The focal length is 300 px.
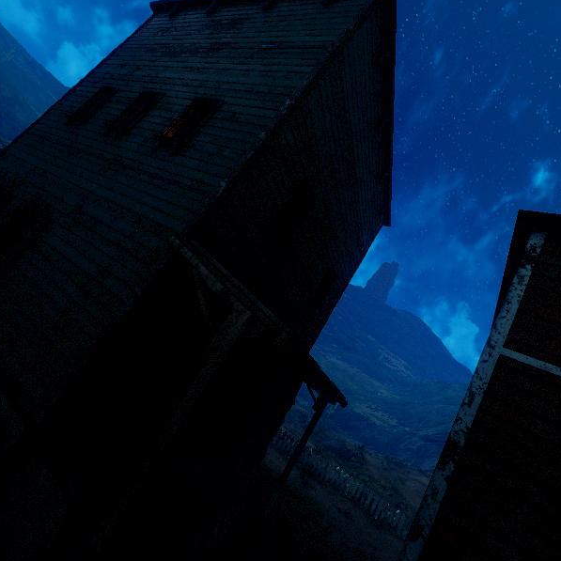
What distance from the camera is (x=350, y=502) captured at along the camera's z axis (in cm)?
1393

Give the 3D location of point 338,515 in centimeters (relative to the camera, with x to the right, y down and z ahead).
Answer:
(227, 917, 1189)

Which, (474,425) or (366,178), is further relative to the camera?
(366,178)

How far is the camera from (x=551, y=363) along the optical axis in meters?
3.66

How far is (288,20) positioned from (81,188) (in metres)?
6.08

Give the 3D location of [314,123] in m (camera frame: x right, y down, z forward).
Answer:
(0.69, -3.24, 6.17)

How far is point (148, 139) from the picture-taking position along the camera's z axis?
635 centimetres

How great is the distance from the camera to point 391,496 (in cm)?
1921

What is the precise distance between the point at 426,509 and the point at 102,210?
6.67 m

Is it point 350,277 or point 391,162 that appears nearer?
point 391,162

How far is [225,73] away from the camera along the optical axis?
6697 mm

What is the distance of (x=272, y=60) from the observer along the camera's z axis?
6.34 metres

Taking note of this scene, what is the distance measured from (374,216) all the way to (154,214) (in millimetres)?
8956

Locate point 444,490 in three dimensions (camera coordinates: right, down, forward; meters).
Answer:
(1.86, 2.37, 3.46)

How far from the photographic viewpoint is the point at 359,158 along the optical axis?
8.59 meters

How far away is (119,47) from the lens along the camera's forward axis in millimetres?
9570

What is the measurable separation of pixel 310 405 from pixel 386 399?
17.8 meters

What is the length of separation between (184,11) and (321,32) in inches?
236

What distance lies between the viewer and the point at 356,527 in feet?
38.4

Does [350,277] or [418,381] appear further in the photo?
[418,381]

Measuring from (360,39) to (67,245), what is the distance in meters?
7.25

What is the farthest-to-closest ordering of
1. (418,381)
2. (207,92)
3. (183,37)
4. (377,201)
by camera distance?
(418,381) > (377,201) > (183,37) > (207,92)

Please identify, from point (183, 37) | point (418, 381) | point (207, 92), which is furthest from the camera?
point (418, 381)
